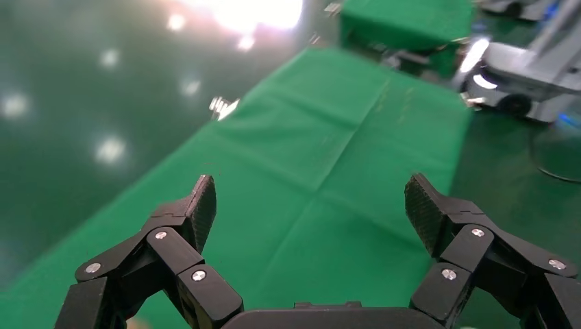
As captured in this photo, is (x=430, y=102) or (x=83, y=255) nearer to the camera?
(x=83, y=255)

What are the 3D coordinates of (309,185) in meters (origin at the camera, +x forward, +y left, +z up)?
(0.673, -0.041, -0.039)

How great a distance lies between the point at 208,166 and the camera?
2.176 ft

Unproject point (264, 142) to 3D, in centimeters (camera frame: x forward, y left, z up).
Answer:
(73.7, 6.7, 6.4)

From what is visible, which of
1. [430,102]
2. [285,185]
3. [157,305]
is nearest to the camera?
[157,305]

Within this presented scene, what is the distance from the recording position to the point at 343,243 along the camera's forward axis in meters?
0.592

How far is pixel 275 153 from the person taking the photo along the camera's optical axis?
718 mm

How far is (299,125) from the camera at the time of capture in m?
0.797

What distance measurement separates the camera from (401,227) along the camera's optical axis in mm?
633

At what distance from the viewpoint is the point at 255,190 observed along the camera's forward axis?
0.645m

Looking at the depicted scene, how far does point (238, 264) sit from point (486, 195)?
649 mm

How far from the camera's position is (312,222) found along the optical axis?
0.613 meters

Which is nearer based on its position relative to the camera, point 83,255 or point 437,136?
point 83,255

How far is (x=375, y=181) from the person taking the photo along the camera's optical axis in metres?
0.708

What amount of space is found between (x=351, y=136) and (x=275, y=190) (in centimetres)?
28.0

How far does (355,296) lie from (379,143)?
0.414 meters

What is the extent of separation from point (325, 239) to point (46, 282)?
0.477 meters

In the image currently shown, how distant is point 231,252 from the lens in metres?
0.548

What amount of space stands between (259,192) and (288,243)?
130 millimetres

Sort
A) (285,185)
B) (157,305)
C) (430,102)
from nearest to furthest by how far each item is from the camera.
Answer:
1. (157,305)
2. (285,185)
3. (430,102)

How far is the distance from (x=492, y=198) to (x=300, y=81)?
0.622 m

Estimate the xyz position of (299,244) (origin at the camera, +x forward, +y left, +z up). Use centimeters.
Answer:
(57.8, -1.5, -14.8)

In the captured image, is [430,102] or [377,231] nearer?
[377,231]
